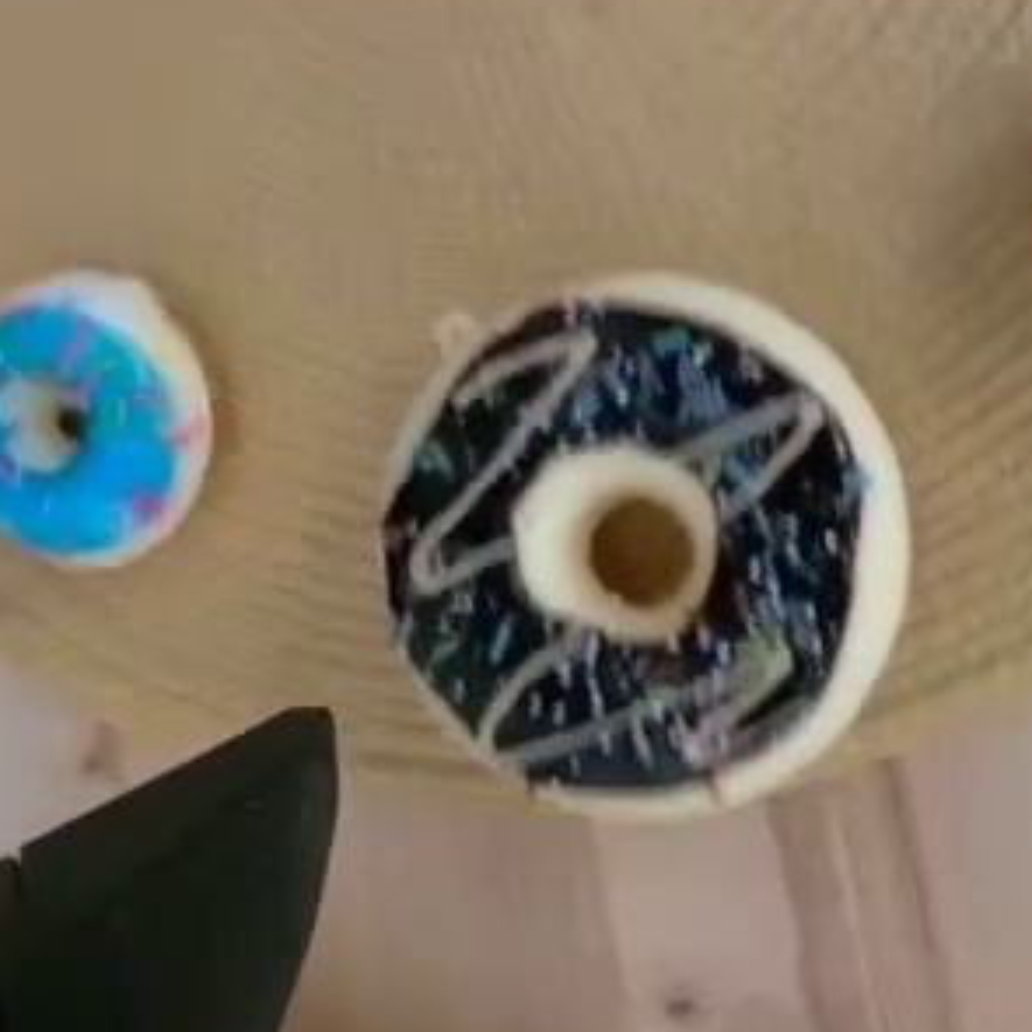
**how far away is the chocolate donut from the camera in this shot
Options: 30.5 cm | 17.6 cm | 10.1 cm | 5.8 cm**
17.6 cm

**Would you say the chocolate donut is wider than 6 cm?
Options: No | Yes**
Yes

